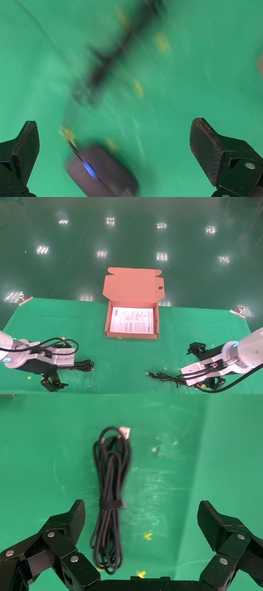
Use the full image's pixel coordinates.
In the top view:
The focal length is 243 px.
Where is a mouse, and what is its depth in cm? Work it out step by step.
Position in the image: (103, 175)
Edges: (84, 193), (115, 158)
Size in pixels = sqrt((115 - 84)**2 + (193 - 158)**2) = 47 px
Physical size ~ 6.3 cm
Depth = focal length * physical size / size in pixels = 243 * 6.3 / 47 = 32.6 cm
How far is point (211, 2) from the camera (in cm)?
25.9
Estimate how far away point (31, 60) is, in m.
0.24
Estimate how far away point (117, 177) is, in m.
0.33
